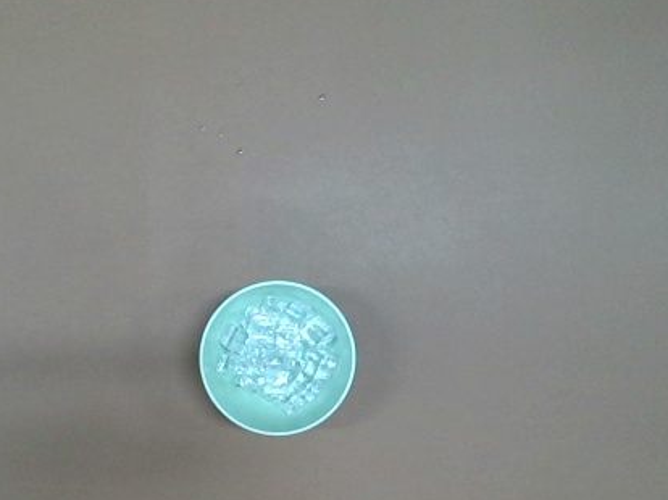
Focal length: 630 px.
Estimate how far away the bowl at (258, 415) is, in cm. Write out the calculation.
Actual span ≈ 13.7 cm
Opposite edges: (199, 358), (355, 358)
Span in pixels = 355 − 199 = 156 px
Distance from the camera = focal length × actual span / span in pixels = 630 × 13.7 / 156 = 55.3 cm
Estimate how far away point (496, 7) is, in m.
0.551
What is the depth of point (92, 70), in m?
0.569
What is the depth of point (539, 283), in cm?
57.7
